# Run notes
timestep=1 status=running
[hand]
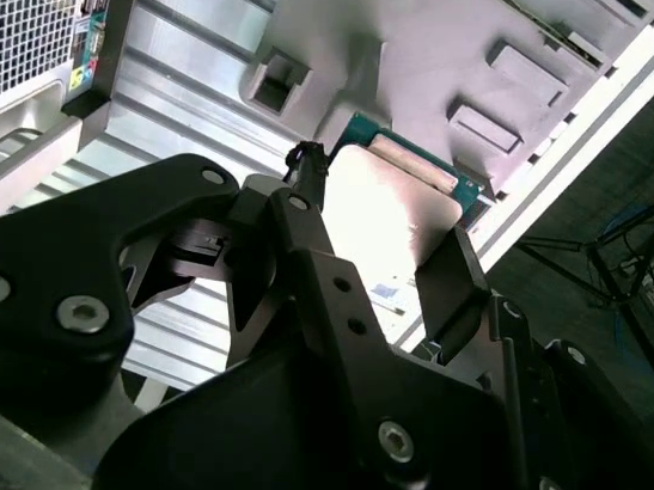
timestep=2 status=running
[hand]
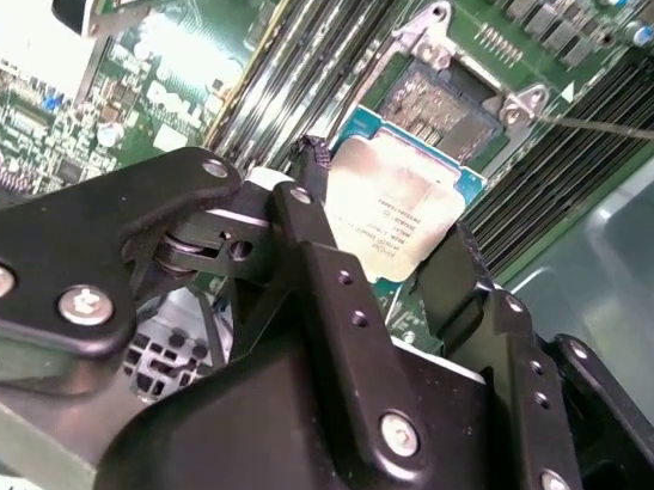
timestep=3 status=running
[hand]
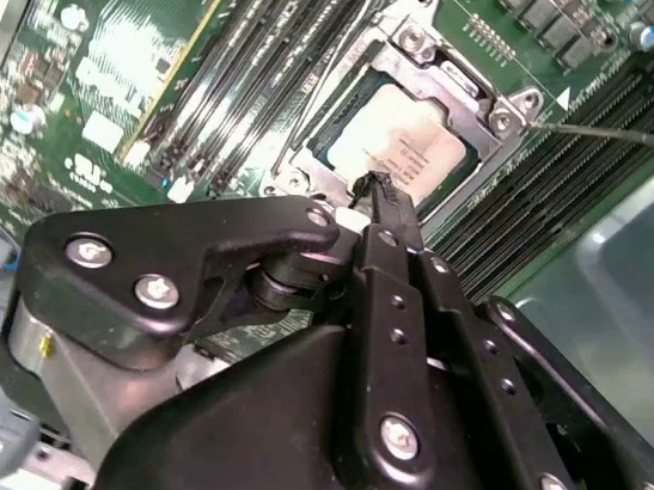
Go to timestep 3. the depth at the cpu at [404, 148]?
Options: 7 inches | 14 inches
7 inches
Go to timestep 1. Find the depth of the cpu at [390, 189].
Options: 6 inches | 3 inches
6 inches
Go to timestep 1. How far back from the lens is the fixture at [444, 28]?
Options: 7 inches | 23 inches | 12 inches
12 inches
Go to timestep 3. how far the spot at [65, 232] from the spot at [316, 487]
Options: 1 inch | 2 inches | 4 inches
2 inches
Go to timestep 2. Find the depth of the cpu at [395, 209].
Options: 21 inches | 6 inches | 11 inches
6 inches
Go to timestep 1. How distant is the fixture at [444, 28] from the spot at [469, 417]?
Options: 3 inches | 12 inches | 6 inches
12 inches
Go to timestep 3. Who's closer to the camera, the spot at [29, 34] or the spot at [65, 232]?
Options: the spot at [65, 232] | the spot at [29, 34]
the spot at [65, 232]
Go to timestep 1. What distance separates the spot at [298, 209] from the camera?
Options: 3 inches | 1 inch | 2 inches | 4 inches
4 inches
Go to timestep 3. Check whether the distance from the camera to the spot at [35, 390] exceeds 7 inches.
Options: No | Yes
No
